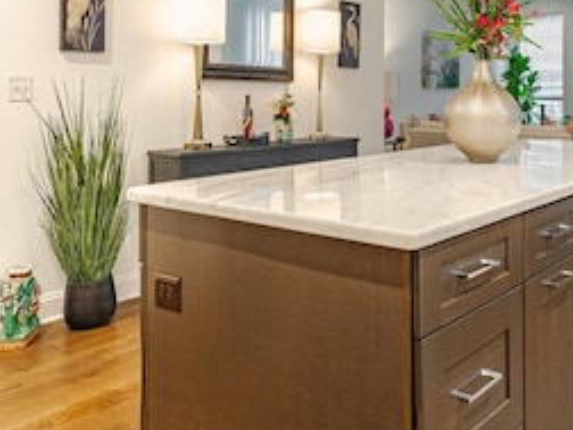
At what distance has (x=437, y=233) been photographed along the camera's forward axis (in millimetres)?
1121

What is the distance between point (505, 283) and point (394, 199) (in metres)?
0.30

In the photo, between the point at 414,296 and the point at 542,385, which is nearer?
the point at 414,296

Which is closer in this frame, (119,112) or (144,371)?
(144,371)

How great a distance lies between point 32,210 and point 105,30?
99cm

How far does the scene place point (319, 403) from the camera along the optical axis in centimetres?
131

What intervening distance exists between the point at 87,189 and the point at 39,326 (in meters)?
0.69

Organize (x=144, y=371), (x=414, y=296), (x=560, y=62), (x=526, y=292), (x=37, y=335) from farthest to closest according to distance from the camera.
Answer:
(x=560, y=62) → (x=37, y=335) → (x=144, y=371) → (x=526, y=292) → (x=414, y=296)

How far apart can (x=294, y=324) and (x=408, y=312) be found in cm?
28

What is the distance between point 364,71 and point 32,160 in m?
2.69

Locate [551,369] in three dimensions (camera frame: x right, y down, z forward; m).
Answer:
(0.64, 0.38, 1.54)

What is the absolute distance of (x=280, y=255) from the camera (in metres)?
1.34

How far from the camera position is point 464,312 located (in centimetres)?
124

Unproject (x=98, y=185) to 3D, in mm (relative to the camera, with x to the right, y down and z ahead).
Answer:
(-877, -167, 3612)

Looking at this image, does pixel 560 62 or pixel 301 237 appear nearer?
pixel 301 237

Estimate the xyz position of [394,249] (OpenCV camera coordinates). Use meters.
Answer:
(0.19, 0.06, 1.13)

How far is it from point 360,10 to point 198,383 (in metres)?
4.19

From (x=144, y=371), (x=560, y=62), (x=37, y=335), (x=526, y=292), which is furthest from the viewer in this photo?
(x=560, y=62)

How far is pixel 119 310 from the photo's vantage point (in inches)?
155

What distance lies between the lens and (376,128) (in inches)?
218

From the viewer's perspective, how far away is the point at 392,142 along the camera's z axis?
273 inches

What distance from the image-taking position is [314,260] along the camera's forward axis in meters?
1.28

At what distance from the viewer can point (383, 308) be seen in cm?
116
